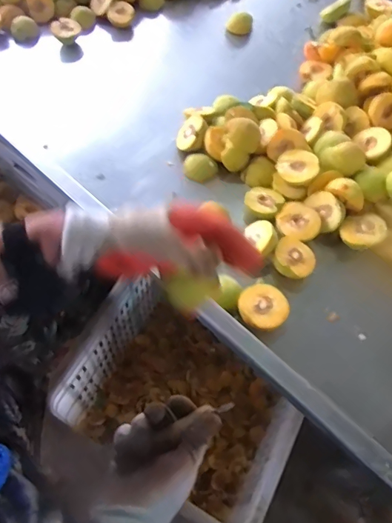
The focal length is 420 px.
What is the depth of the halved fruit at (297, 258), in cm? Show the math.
Edges: (272, 259), (315, 259)
Actual size ≈ 6.1 cm
Size in the image = 315 − 272 = 43 px
Distance = focal length × actual size ÷ size in the image = 420 × 6.1 ÷ 43 = 59.6 cm
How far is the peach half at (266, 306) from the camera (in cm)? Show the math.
Edges: (237, 306), (290, 306)
Actual size ≈ 6.9 cm
Size in the image = 290 − 237 = 53 px
Distance = focal length × actual size ÷ size in the image = 420 × 6.9 ÷ 53 = 54.7 cm
